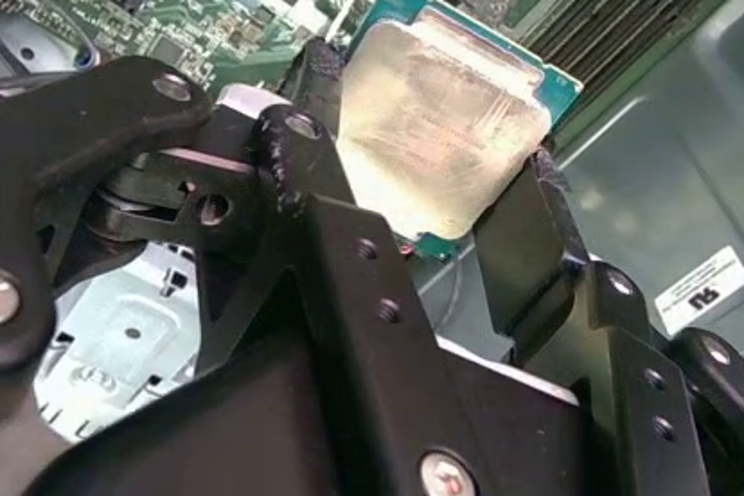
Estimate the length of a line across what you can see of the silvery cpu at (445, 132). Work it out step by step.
Actual span ~ 4.2 cm
Edges: (343, 67), (513, 176)
Span in pixels = sqrt((513 - 343)**2 + (176 - 67)**2) = 202 px
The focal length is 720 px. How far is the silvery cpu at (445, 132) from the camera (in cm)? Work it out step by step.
Distance from the camera = focal length * actual span / span in pixels = 720 * 4.2 / 202 = 15.0 cm
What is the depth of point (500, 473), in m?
0.075
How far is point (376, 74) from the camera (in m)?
0.137
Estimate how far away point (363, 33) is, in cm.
13.5
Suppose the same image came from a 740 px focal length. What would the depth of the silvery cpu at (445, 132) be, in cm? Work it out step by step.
Distance from the camera = focal length * actual span / span in pixels = 740 * 4.2 / 202 = 15.4 cm
